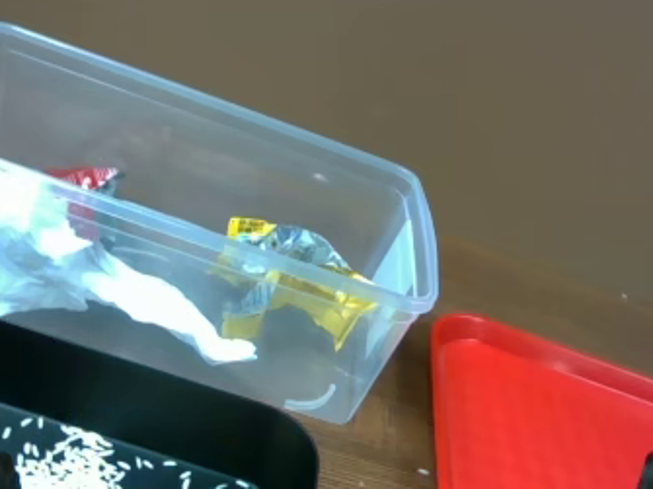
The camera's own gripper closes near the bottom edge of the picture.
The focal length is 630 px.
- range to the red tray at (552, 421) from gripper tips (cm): 36.9
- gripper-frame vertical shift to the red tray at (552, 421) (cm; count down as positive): 21.2
